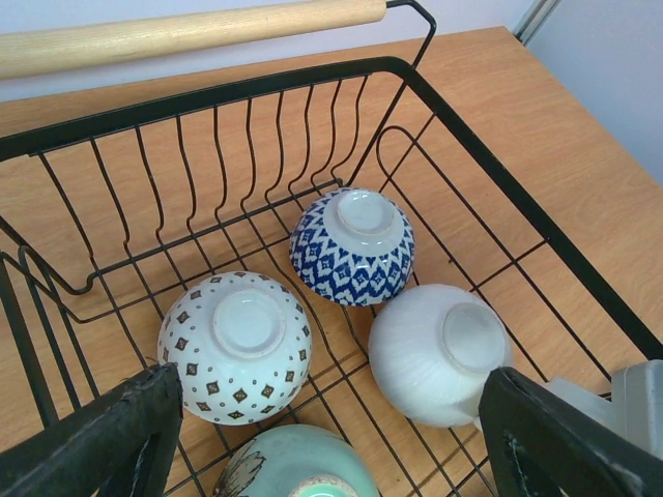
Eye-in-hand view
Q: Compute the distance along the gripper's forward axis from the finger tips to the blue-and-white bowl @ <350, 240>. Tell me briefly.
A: Roughly 8.2 inches ahead of the tips.
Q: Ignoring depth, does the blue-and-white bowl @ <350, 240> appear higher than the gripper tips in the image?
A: Yes.
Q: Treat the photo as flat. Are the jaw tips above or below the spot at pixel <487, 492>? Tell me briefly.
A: The jaw tips appear above the spot at pixel <487, 492> in the photo.
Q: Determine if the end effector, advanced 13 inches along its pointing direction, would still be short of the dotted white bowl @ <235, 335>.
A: No.
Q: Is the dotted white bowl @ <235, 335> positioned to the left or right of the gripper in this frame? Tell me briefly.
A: Left!
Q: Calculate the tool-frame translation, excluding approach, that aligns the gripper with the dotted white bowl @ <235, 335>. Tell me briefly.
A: Shift 2.5 inches to the left and 3.9 inches down.
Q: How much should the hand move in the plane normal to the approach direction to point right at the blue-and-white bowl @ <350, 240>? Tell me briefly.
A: It's 0.5 inches to the right and 2.4 inches down.
